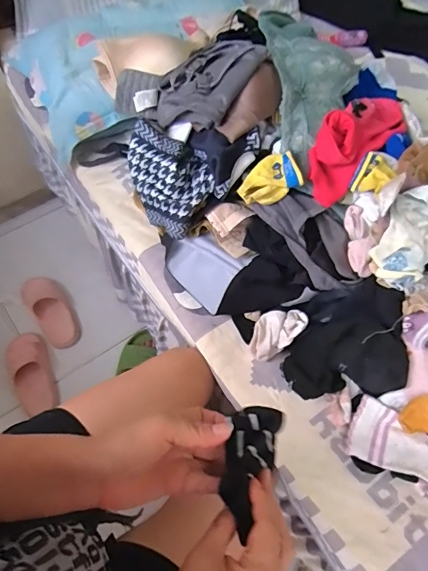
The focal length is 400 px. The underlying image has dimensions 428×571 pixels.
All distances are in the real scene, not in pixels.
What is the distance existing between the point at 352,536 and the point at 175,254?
1.554 ft

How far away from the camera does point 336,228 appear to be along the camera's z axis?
57.7 centimetres

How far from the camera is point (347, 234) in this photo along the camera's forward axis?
57.5 cm

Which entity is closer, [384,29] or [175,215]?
[175,215]

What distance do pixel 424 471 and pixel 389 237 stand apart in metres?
0.299

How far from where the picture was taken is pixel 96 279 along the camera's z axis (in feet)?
3.730

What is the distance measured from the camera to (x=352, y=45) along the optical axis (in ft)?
3.197

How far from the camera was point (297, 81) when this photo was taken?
598 millimetres

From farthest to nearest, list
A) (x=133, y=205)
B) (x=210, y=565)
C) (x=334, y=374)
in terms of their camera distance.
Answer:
1. (x=133, y=205)
2. (x=334, y=374)
3. (x=210, y=565)

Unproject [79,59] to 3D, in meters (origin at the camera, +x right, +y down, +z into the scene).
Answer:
(-0.245, -0.411, 0.729)

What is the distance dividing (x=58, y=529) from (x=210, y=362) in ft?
0.978

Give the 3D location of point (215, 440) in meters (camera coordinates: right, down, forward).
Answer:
(0.001, 0.128, 0.332)

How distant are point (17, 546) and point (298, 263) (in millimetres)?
453

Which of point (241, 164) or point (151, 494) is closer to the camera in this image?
point (151, 494)

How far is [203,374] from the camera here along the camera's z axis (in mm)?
603

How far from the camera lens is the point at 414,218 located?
0.501 meters

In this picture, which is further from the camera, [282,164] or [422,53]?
[422,53]

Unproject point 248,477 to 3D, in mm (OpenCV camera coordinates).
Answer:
(29, 164, 341)

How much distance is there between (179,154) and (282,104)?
0.548 feet

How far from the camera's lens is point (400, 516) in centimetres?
52.7

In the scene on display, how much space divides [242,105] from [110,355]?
0.718 m

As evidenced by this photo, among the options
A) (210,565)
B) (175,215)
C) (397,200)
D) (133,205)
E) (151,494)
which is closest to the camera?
(210,565)

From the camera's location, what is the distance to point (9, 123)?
0.954m
